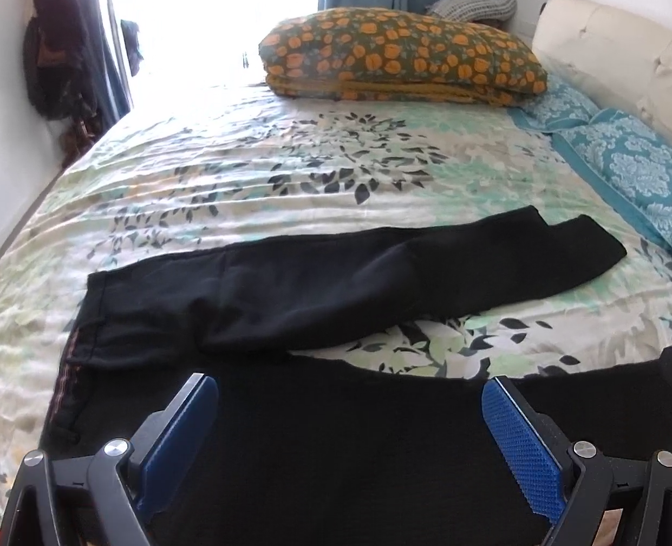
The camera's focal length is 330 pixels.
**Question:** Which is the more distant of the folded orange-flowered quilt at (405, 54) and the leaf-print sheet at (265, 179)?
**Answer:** folded orange-flowered quilt

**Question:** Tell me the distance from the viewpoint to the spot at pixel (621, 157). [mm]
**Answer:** 597

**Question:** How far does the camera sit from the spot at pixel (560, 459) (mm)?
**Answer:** 58

